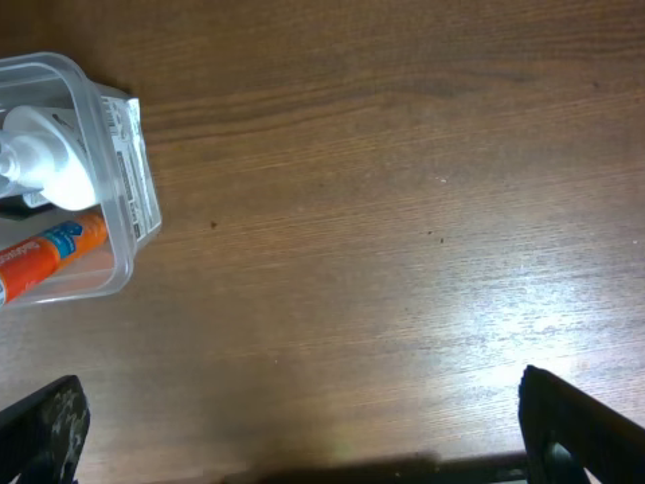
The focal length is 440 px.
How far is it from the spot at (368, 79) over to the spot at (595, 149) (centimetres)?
17.1 centimetres.

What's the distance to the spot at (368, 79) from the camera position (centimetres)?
30.9 centimetres.

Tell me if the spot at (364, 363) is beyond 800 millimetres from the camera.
No.

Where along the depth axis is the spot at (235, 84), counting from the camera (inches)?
12.1 inches.

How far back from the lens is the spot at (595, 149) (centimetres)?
32.7 centimetres.

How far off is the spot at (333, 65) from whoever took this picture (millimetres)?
306 millimetres.

